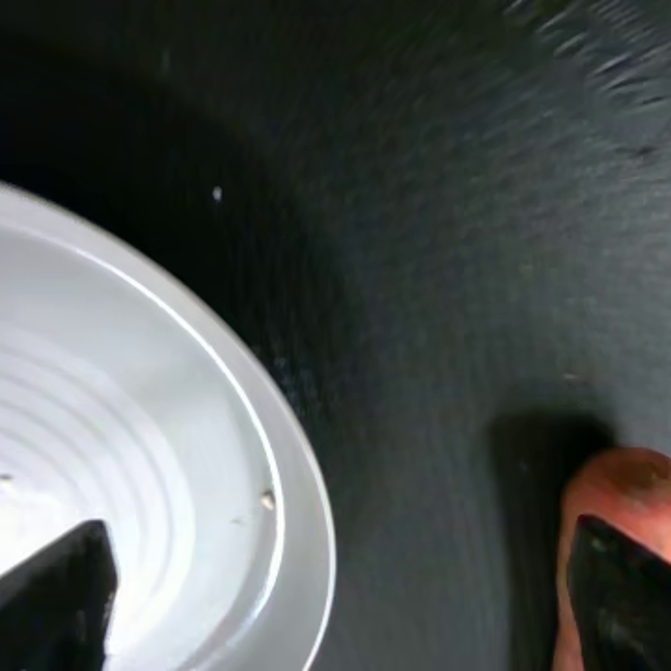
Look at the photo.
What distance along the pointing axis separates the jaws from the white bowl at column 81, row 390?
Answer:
5.2 cm
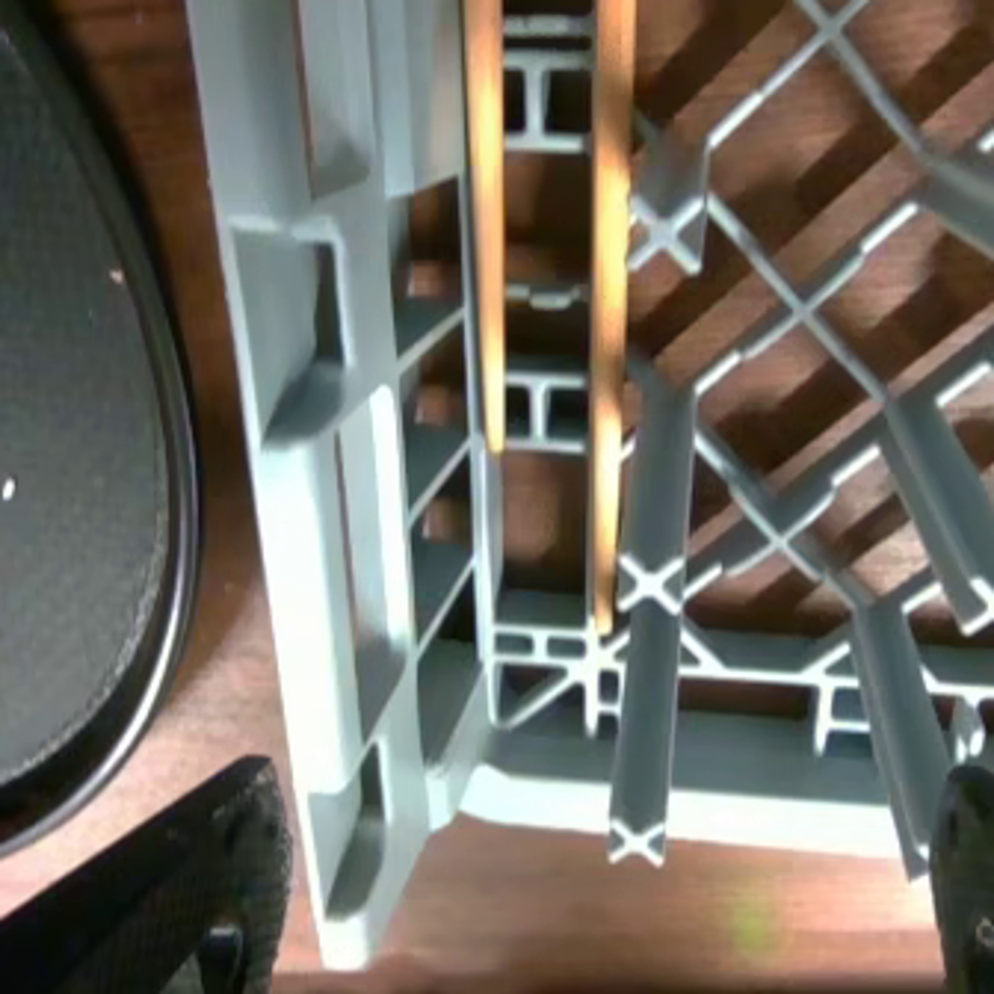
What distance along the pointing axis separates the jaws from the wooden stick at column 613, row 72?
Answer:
12.9 cm
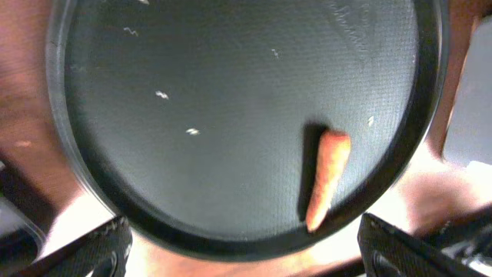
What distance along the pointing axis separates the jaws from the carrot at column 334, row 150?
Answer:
14.7 cm
